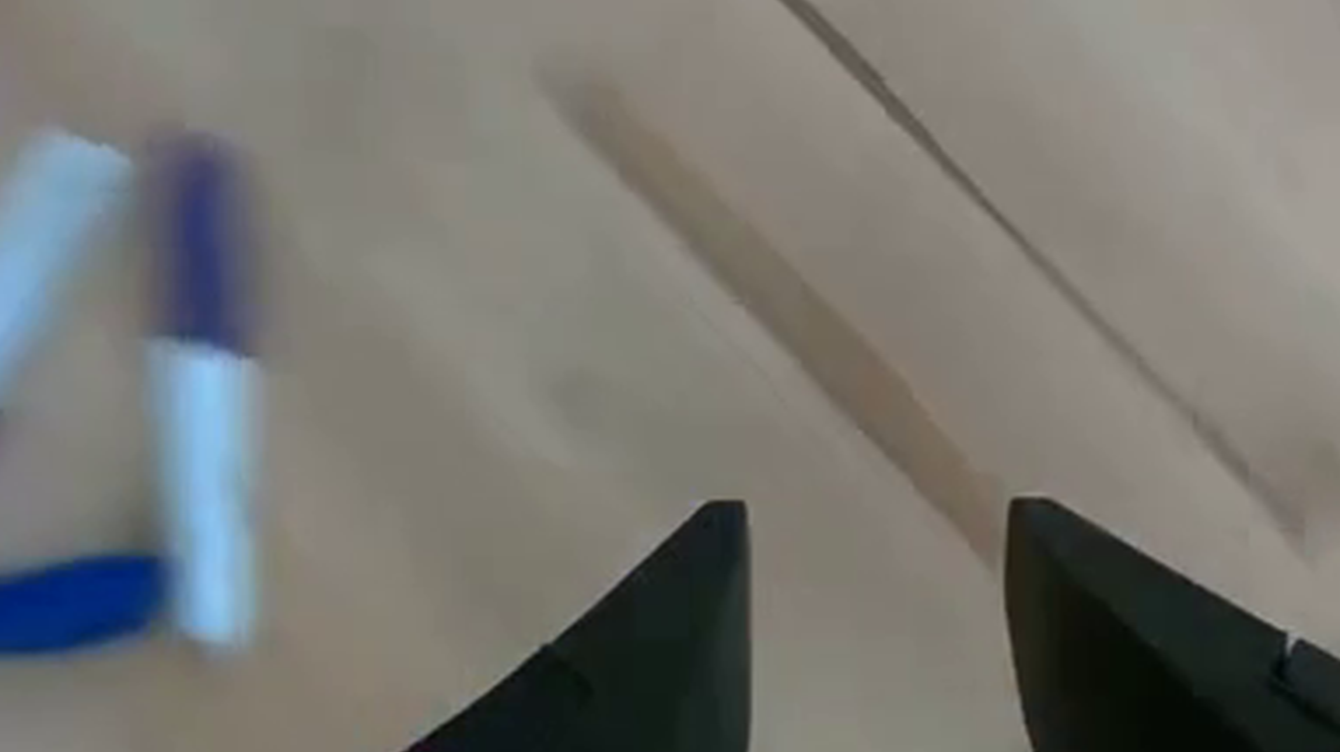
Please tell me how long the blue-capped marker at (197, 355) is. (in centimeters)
approximately 9.0 cm
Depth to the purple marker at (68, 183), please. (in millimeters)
approximately 204 mm
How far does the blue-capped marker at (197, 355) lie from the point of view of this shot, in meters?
approximately 0.198 m
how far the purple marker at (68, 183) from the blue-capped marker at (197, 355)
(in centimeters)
approximately 4.2 cm
